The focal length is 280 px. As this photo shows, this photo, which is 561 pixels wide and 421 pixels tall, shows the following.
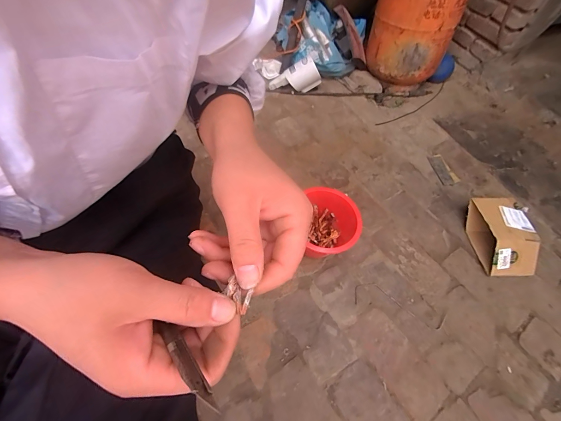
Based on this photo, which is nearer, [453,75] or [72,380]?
[72,380]

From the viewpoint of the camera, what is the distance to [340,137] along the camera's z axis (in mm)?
1043

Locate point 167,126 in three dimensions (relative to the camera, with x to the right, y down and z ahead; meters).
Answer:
(-0.110, -0.082, 0.268)

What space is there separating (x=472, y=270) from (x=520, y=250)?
0.131m

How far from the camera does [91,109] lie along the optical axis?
19.7 cm

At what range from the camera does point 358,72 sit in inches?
48.15

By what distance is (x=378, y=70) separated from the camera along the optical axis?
3.882 ft

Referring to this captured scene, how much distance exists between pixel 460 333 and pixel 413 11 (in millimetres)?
1045

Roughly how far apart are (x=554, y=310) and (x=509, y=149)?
62.9cm

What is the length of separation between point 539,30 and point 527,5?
12.6 centimetres

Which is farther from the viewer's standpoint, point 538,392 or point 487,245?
point 487,245

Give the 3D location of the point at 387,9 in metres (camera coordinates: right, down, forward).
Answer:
(0.391, -0.735, 1.013)

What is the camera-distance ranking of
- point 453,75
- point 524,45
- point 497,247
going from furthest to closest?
point 453,75
point 524,45
point 497,247

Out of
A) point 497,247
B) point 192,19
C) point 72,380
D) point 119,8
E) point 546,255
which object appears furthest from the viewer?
point 546,255

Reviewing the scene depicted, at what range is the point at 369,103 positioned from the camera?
118.4cm

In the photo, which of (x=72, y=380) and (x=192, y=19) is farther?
(x=72, y=380)

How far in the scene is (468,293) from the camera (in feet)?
2.439

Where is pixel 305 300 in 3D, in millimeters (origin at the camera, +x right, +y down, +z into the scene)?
(64, 229, 707)

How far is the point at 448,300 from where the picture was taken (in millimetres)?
733

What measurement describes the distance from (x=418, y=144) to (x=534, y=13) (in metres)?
0.715

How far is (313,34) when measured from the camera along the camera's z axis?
1.162 metres

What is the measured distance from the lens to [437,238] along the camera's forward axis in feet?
2.768

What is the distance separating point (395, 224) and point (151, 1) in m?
0.830
